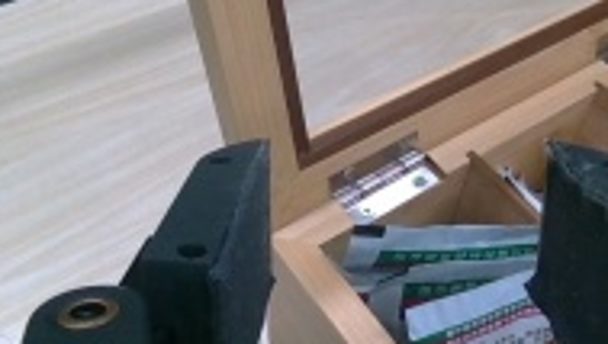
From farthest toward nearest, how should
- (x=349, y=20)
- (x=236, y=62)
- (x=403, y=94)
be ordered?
(x=403, y=94) → (x=349, y=20) → (x=236, y=62)

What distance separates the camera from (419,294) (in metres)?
0.212

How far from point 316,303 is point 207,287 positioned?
13.7 centimetres

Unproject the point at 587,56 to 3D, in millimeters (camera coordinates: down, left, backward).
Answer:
(-47, -116, -276)

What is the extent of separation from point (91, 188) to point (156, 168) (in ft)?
0.099

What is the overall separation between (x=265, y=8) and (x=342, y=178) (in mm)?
68

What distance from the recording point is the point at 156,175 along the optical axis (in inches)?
13.15

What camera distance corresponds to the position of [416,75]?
0.793 feet

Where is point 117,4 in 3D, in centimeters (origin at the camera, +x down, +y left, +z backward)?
(-9.8, 10.8, -41.6)

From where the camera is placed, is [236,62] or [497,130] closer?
[236,62]

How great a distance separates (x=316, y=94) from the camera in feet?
0.728

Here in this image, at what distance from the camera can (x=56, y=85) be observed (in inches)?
14.62

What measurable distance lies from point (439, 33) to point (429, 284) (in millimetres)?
88

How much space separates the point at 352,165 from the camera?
0.233m

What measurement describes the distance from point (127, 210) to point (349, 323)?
152 mm

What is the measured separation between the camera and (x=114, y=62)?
383 mm

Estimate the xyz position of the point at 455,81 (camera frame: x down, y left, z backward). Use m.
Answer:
(-0.032, -0.055, -0.248)

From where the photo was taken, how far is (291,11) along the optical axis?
20.8 centimetres

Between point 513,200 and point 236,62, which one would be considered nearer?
point 236,62

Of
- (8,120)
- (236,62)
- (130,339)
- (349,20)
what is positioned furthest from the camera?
(8,120)

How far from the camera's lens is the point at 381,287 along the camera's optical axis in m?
0.215

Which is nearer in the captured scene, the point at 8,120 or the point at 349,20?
the point at 349,20

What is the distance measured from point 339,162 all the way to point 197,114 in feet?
0.485
